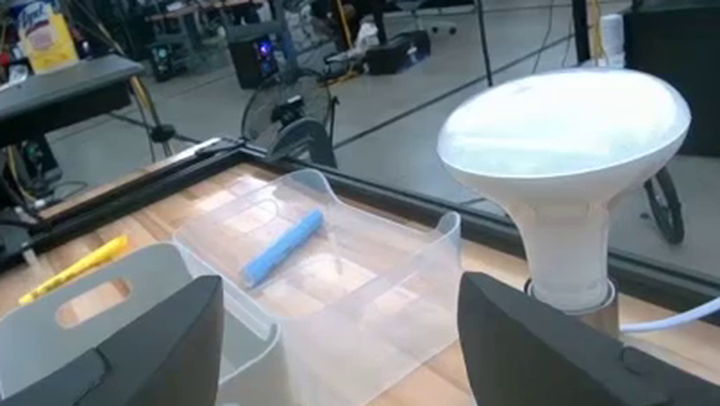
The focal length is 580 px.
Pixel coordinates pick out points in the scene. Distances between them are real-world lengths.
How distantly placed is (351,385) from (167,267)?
180 mm

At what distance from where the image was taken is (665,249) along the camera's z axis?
1772 millimetres

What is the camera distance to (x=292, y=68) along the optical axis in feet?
12.723

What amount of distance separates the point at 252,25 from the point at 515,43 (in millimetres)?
1731

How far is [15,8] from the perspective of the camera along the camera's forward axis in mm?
1280

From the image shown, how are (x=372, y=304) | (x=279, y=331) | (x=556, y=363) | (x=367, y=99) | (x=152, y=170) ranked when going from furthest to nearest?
(x=367, y=99), (x=152, y=170), (x=372, y=304), (x=279, y=331), (x=556, y=363)

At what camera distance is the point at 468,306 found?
0.104 metres

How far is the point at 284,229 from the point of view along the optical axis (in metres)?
0.595

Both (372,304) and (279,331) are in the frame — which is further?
(372,304)

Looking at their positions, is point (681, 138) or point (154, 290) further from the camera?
point (154, 290)

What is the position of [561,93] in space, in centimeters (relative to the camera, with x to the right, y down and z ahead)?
(8.2, -4.5, 25.0)

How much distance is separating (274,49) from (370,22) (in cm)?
69.5

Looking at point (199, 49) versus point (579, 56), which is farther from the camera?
point (199, 49)

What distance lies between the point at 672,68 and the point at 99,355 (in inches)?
95.79

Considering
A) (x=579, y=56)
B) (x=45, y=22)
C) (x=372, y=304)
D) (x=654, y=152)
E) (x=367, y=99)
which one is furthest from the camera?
(x=367, y=99)

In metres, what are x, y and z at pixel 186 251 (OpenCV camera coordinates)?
(-0.129, 0.036, 0.417)

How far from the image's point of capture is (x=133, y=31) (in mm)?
4221

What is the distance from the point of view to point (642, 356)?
3.04 inches

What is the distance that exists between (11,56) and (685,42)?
2.130 meters

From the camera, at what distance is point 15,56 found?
136.4cm

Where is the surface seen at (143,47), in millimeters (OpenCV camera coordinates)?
(-1685, -1209, 4321)

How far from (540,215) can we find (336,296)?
0.840 ft

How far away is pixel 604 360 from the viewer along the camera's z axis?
0.247 feet
